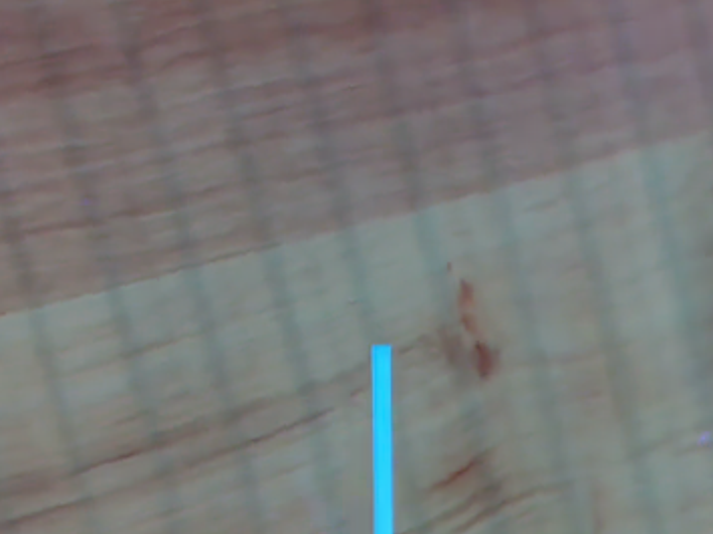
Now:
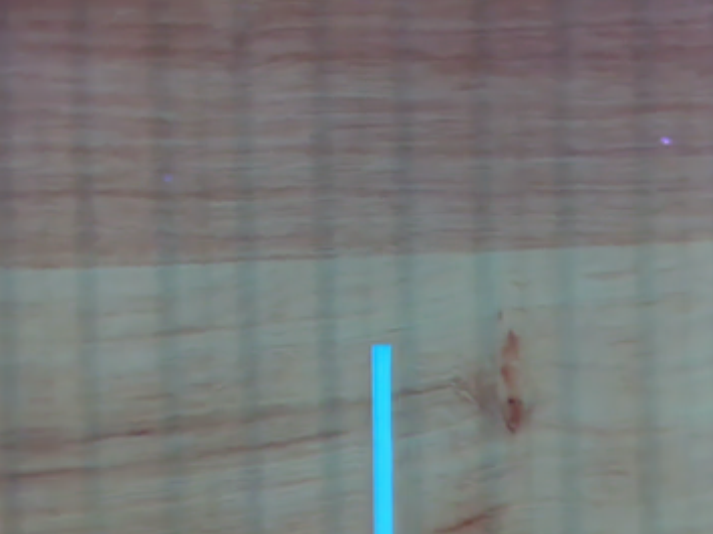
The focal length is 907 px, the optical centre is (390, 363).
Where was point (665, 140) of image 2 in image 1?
[567, 60]
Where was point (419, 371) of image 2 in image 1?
[383, 338]
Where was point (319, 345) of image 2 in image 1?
[280, 334]
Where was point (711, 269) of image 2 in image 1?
[640, 178]
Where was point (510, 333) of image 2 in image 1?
[463, 282]
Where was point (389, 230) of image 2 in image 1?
[324, 207]
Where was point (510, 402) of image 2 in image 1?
[477, 348]
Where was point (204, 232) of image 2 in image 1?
[142, 248]
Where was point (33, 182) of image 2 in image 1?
out of view
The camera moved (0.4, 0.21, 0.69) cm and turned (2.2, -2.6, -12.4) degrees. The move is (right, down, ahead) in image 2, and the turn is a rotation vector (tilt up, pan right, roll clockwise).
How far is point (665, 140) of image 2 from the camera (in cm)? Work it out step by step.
Same point in image 1: (567, 60)
Lens distortion: small
With the camera's turn undone = (567, 60) rotated by (-2.2, 2.6, 12.4) degrees = (665, 144)
Disparity in y = 144 − 140 = 4 px, too small to triangulate
Depth ≈ 45.9 cm
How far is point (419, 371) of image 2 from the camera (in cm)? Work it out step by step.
Same point in image 1: (383, 338)
Lens distortion: small
With the camera's turn undone = (383, 338) rotated by (-2.2, 2.6, 12.4) degrees = (426, 376)
Disparity in x = 426 − 419 = 7 px, too small to triangulate
Depth ≈ 46.0 cm
